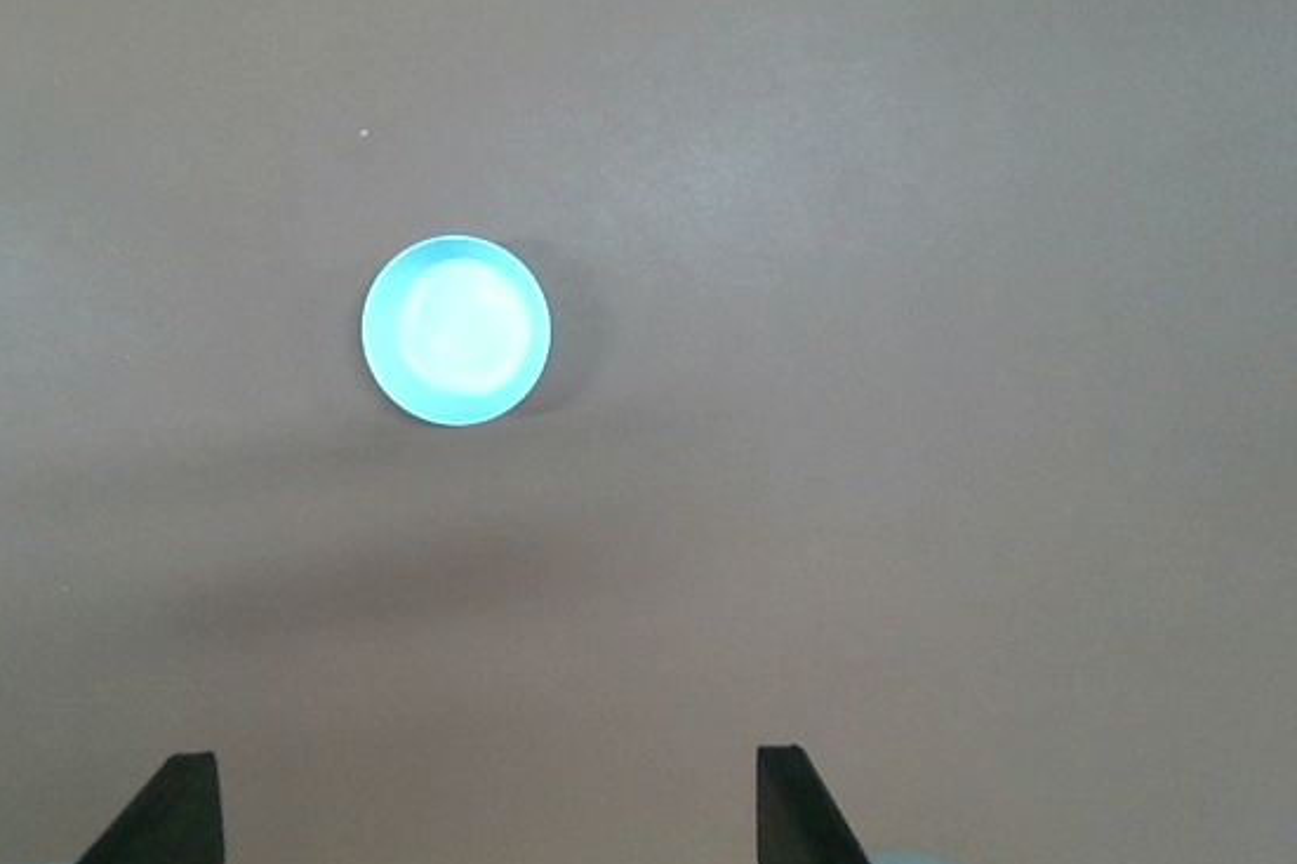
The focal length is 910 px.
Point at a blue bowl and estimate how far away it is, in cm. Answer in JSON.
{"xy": [457, 311], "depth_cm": 59.6}
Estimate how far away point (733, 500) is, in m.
0.61
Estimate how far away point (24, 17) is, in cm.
58.9
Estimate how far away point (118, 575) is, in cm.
64.1
